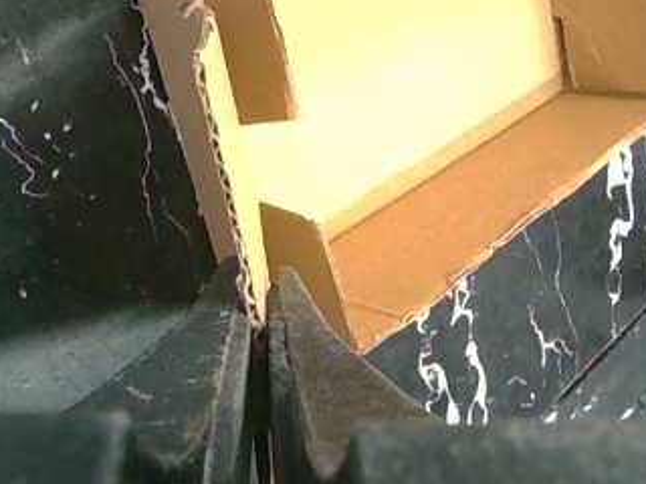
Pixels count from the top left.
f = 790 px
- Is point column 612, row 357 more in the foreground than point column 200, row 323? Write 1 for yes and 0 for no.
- 0
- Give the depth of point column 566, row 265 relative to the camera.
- Point column 566, row 265 sits 34.7 cm from the camera.
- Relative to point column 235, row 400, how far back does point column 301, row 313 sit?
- Measured from the camera, point column 301, row 313 sits behind point column 235, row 400 by 2.8 cm.
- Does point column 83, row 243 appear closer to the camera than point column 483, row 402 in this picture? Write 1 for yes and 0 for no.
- 1
